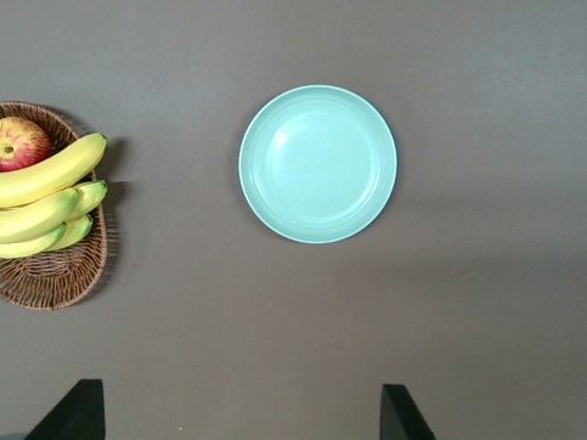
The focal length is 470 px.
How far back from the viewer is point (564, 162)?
616 millimetres

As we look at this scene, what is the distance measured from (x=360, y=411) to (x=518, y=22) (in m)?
0.558

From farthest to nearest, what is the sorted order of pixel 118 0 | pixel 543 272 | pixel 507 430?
1. pixel 507 430
2. pixel 543 272
3. pixel 118 0

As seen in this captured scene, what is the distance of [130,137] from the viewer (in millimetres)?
620

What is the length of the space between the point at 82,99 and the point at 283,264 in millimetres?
348

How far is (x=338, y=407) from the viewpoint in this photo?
684mm

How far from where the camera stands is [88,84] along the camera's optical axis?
23.97 inches

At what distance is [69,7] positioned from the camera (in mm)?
593

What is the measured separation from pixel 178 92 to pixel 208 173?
110 millimetres

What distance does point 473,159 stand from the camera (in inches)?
24.31

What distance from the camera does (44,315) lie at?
0.668m

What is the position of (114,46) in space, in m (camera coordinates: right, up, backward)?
(-0.230, 0.223, -0.600)

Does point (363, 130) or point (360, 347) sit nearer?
point (363, 130)

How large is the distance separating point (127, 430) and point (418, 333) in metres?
0.461

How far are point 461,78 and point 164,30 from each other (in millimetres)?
379

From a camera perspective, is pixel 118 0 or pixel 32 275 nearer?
pixel 118 0

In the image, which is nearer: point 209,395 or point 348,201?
point 348,201

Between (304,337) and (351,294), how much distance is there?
3.60 inches

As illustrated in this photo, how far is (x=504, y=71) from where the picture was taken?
59.9 cm

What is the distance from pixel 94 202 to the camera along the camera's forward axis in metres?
0.577

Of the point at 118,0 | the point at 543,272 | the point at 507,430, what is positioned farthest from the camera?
the point at 507,430

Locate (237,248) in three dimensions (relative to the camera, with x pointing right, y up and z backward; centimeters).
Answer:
(-7.7, -4.0, -64.5)

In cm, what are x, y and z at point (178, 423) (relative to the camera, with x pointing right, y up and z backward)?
(-17.4, -30.8, -69.4)
